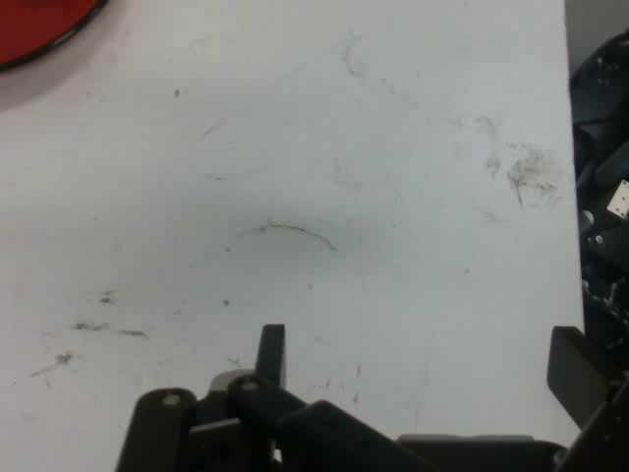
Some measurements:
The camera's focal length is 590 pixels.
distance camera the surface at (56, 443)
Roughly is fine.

I'd estimate 37 centimetres.

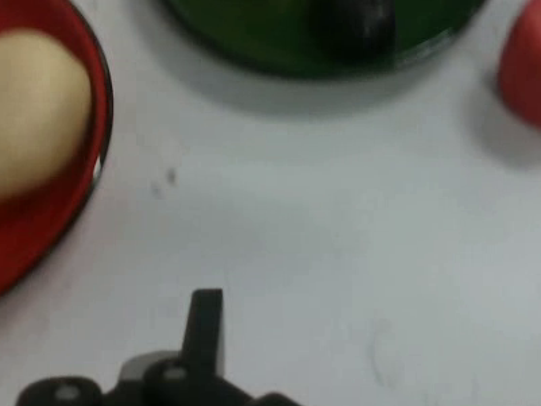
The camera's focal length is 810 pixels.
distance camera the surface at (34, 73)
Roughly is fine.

I'd estimate 41 centimetres.

